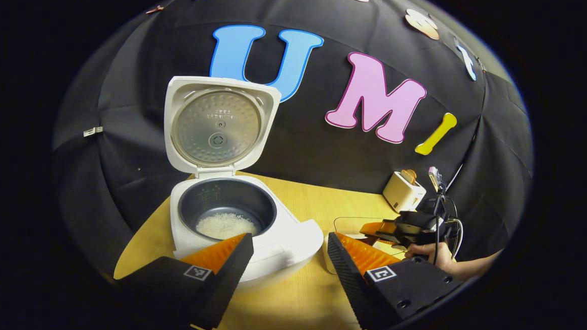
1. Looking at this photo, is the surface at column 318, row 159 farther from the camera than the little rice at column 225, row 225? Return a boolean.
true
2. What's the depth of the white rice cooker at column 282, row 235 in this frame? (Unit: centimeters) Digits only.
21.3
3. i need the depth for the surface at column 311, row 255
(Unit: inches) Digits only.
7.5
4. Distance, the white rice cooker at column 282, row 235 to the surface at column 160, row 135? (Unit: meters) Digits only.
0.641
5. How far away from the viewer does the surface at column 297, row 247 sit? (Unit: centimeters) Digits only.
19.9
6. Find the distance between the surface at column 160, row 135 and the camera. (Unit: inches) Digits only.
19.0
